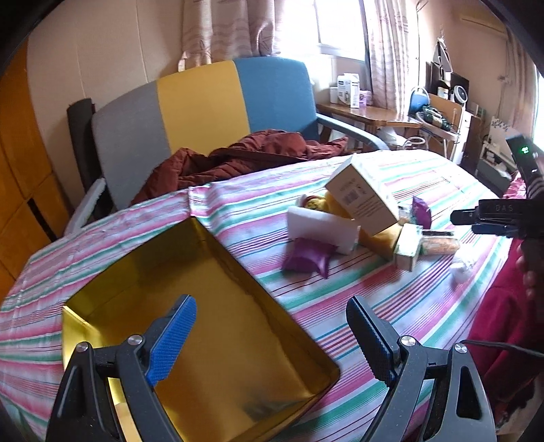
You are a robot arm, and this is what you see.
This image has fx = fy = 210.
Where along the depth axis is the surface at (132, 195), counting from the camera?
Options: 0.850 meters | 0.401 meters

0.850 meters

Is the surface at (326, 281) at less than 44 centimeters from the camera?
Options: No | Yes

Yes

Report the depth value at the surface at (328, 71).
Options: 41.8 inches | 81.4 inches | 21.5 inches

41.8 inches

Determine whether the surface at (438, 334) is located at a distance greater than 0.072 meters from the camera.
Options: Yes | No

Yes

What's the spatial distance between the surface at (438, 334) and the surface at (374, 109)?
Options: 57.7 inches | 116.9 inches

57.7 inches

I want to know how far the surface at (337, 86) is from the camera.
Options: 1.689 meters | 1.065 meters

1.065 meters

